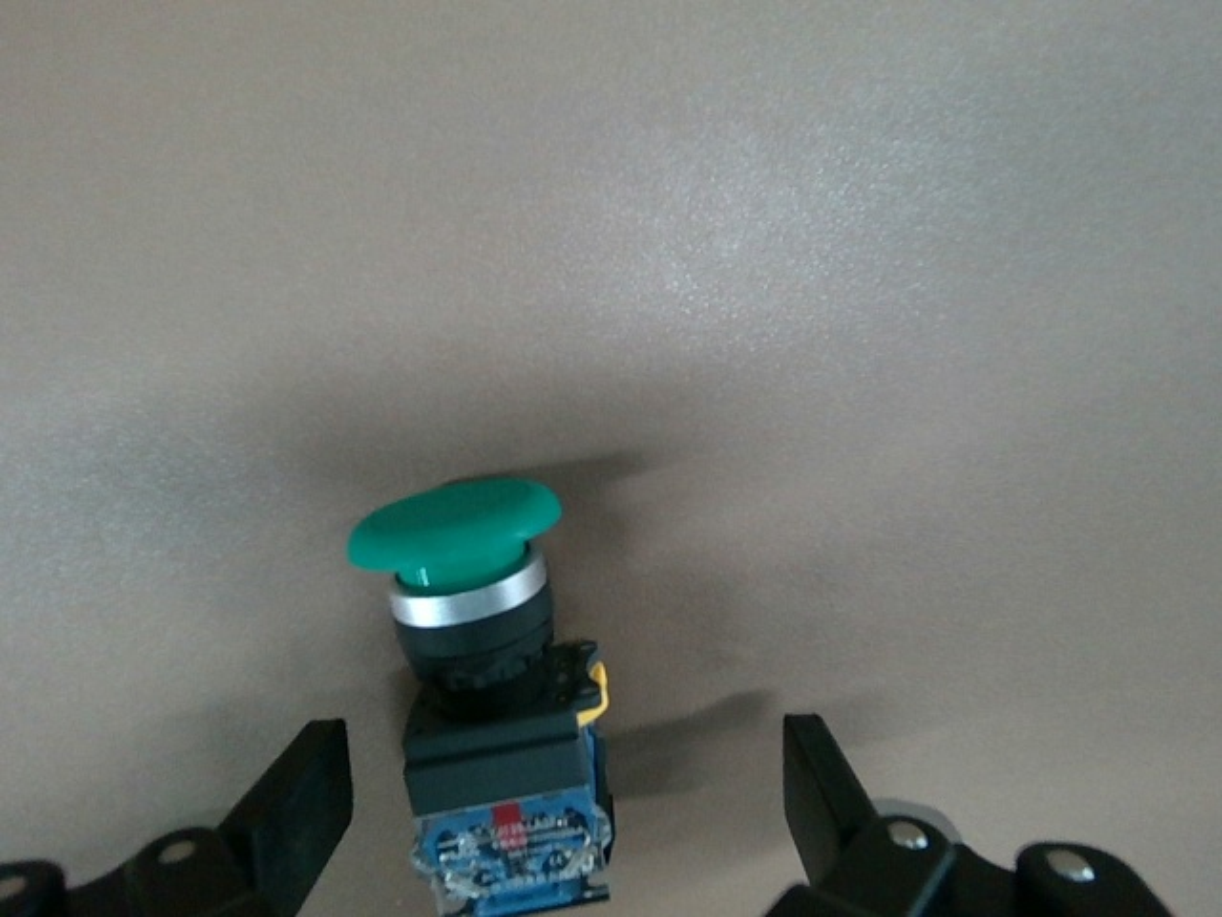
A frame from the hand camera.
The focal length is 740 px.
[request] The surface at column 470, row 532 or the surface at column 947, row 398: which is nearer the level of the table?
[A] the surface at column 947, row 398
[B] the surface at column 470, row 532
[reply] A
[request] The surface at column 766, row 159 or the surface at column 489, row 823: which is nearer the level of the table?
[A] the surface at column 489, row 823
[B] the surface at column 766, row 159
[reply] B
